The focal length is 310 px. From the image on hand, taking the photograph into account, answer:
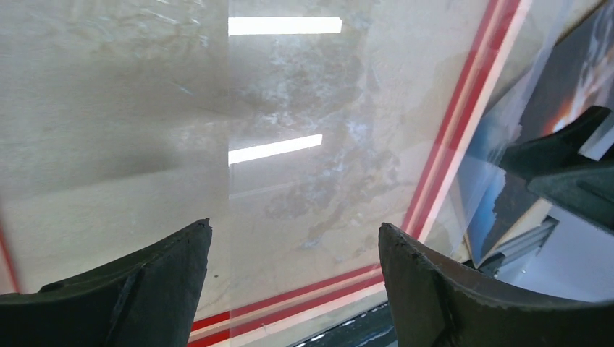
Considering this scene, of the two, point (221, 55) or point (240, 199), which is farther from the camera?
point (240, 199)

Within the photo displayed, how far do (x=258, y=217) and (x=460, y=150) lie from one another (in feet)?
0.612

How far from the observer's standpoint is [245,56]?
6.30 inches

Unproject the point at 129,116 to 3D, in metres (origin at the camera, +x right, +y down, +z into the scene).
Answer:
(-0.086, -0.028, 0.146)

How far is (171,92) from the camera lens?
15.0 centimetres

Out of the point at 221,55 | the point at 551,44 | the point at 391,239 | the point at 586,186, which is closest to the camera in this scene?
the point at 391,239

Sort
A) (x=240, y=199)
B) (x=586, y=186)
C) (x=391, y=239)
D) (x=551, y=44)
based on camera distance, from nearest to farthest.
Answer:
(x=391, y=239)
(x=240, y=199)
(x=586, y=186)
(x=551, y=44)

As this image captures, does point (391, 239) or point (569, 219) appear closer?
point (391, 239)

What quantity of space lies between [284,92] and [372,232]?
6.90 inches

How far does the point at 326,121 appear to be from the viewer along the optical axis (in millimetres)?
207

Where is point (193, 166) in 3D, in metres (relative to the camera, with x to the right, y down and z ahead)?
(-0.066, -0.005, 0.174)

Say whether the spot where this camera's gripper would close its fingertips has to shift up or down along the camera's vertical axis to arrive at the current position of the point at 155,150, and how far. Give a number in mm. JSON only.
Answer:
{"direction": "up", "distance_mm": 37}

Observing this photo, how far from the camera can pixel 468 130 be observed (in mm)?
267

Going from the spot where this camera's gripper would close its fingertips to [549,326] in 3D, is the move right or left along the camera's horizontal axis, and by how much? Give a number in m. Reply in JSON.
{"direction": "right", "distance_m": 0.044}

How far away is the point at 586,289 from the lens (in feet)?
2.049

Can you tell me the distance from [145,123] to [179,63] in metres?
0.033

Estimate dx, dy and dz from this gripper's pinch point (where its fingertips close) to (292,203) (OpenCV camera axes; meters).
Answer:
(-0.006, -0.004, 0.080)

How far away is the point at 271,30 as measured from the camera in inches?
6.30

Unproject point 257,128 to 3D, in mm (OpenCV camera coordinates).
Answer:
(-32, -28, 184)

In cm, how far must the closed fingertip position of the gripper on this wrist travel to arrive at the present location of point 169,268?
6.1

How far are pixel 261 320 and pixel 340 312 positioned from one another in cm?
12.3

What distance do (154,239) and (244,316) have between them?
4.50 inches

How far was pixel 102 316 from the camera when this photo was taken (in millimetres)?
68

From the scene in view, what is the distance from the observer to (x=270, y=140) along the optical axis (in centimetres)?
19.2

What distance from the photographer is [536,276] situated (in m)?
0.705

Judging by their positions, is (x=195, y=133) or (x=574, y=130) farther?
(x=574, y=130)

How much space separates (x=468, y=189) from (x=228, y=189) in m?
0.287
